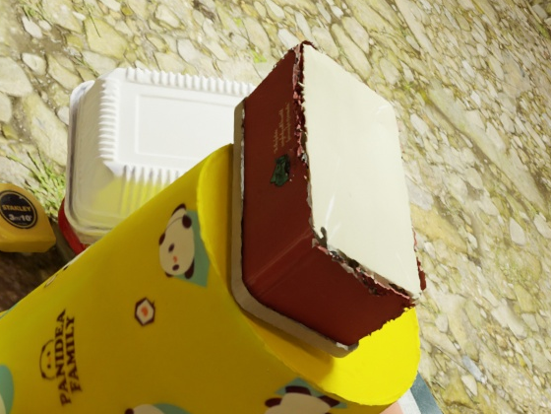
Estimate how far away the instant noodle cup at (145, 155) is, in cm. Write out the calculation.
Edge pixels: (68, 220), (253, 86)
Actual size ~ 17.4 cm
Size in pixels = sqrt((253 - 68)**2 + (220 - 86)**2) = 228 px
Focal length ~ 900 px
Distance = focal length * actual size / size in pixels = 900 * 17.4 / 228 = 68.7 cm
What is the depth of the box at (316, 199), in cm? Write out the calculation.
Edge pixels: (326, 54), (322, 349)
Actual size ~ 16.4 cm
Size in pixels = sqrt((326 - 322)**2 + (349 - 54)**2) = 295 px
Distance = focal length * actual size / size in pixels = 900 * 16.4 / 295 = 50.0 cm
